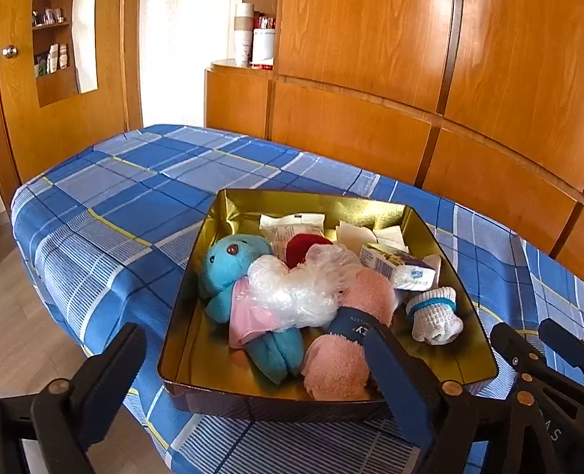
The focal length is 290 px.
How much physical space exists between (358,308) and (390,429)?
0.108m

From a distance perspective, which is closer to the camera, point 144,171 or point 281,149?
point 144,171

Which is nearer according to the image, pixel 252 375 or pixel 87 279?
pixel 252 375

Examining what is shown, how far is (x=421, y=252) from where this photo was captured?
1.146ft

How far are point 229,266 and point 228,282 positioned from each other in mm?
16

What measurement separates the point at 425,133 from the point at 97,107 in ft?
5.481

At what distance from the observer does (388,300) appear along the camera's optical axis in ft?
0.779

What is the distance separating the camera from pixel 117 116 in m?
1.458

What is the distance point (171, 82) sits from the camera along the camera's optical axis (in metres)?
1.375

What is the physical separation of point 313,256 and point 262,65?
24.68 inches

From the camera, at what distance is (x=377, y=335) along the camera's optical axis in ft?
0.334

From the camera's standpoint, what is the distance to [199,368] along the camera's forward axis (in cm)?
21.9

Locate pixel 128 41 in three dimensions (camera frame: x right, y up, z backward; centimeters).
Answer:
(-92.3, 118.6, -125.2)

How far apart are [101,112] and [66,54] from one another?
38.86 inches

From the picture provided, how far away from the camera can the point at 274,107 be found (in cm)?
66.3

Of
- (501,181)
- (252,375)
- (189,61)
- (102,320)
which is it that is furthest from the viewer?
(189,61)

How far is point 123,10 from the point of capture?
109.9 cm

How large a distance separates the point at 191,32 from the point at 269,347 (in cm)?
153.0

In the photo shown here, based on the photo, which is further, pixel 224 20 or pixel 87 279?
pixel 224 20

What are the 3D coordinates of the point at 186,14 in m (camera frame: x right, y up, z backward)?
(-0.492, 1.148, -1.102)

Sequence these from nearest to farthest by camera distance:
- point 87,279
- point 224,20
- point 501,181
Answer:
point 87,279 → point 501,181 → point 224,20

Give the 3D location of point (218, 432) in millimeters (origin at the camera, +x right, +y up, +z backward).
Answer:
(-51, -149, -181)

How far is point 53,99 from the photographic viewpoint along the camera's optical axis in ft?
5.135
